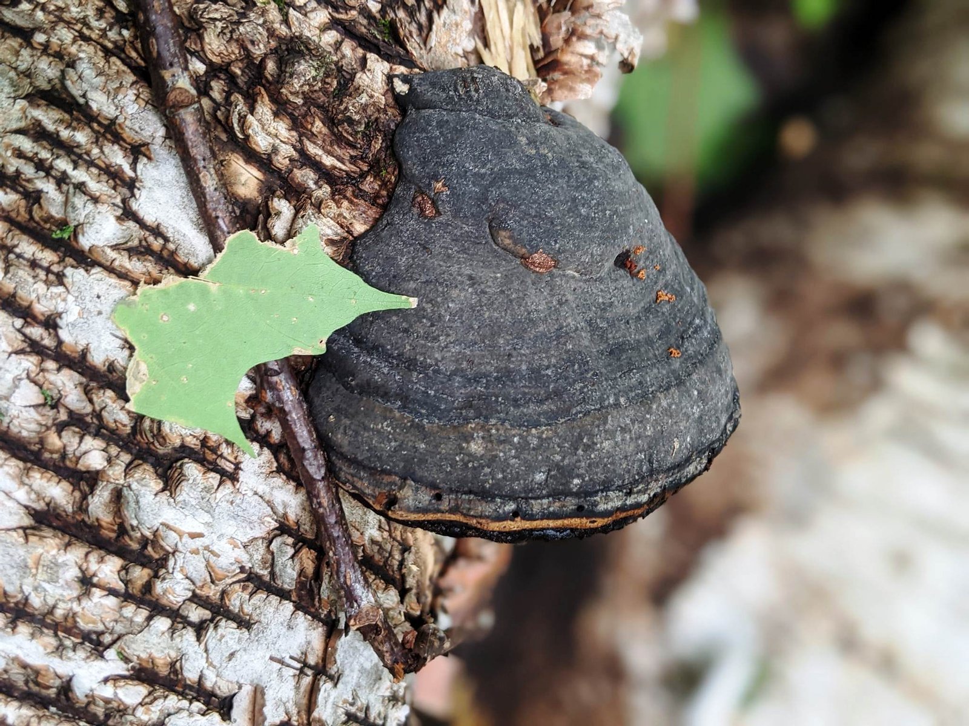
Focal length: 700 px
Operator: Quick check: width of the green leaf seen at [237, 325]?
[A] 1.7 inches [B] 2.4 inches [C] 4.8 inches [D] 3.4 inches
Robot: B
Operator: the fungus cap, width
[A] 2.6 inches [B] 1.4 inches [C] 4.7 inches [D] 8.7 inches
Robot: C
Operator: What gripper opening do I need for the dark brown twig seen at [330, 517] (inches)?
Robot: 0.3 inches
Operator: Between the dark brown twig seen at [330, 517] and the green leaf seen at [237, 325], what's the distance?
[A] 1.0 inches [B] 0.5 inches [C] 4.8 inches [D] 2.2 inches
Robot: D
